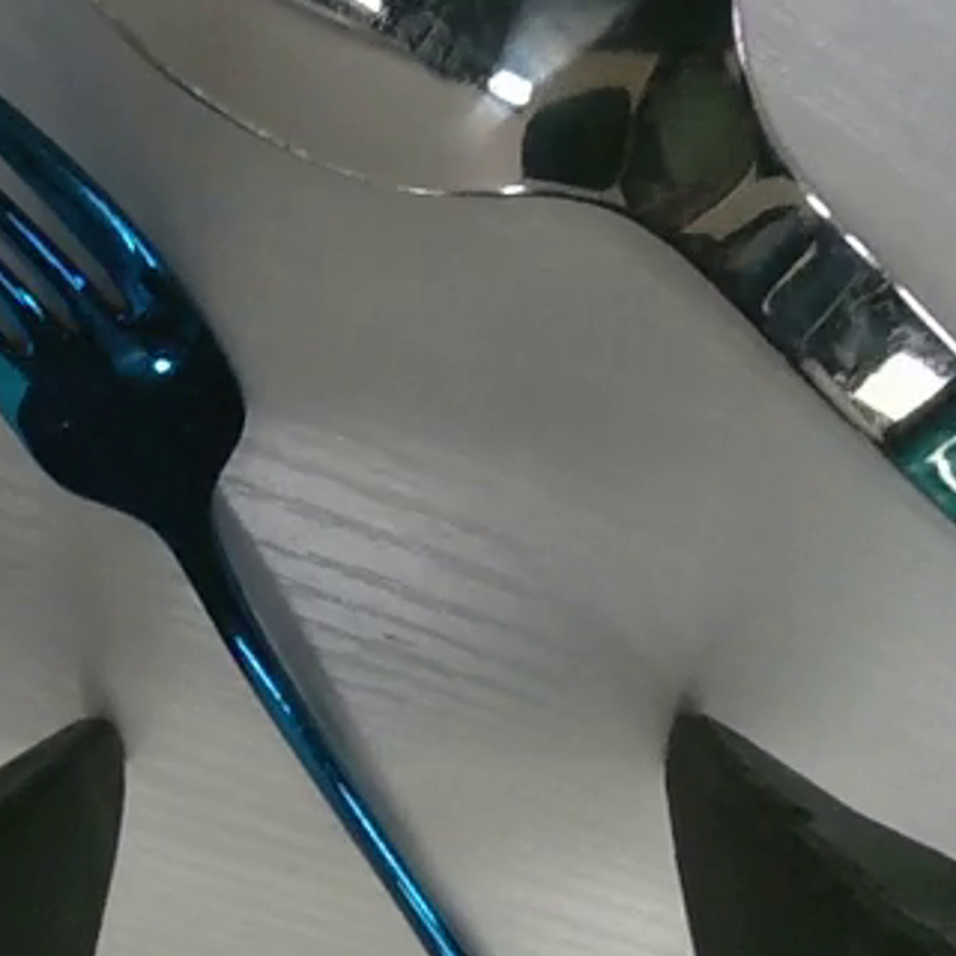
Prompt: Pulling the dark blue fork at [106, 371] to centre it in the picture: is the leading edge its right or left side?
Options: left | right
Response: right

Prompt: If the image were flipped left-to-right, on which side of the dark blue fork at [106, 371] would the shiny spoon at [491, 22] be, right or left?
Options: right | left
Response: left

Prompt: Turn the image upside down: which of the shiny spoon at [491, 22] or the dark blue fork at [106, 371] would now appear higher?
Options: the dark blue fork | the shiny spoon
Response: the dark blue fork

